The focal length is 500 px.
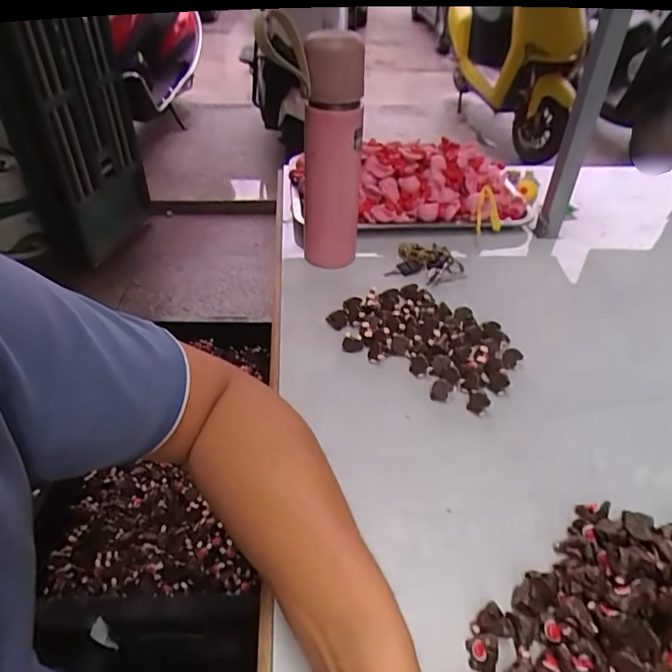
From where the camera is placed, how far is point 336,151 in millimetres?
526

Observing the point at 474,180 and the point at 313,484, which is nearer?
the point at 313,484

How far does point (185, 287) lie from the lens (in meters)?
1.862

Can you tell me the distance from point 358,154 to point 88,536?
0.549m

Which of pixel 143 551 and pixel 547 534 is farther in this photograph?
pixel 143 551

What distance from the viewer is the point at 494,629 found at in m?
0.318

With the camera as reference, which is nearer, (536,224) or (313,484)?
(313,484)

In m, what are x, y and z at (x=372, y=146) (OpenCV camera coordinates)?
(0.055, -0.286, 0.754)

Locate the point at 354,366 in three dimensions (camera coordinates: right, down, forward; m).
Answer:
(0.019, 0.033, 0.525)

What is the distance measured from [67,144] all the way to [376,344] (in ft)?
5.401

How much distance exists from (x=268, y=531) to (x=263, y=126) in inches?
106.24

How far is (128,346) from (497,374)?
0.336 m

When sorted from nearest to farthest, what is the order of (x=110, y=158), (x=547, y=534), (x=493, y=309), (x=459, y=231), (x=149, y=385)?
(x=149, y=385) → (x=547, y=534) → (x=493, y=309) → (x=459, y=231) → (x=110, y=158)

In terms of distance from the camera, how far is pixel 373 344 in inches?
20.00

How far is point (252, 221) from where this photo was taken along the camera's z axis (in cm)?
218.0

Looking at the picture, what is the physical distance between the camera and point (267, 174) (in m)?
2.594

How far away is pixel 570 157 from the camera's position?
641mm

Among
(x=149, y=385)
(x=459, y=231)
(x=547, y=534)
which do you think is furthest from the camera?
(x=459, y=231)

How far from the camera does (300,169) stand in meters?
0.790

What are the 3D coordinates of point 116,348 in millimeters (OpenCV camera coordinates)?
(-140, 8, 320)

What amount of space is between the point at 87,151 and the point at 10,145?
0.227m

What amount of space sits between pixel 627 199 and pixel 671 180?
0.266 feet

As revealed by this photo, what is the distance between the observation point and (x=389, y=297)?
571mm
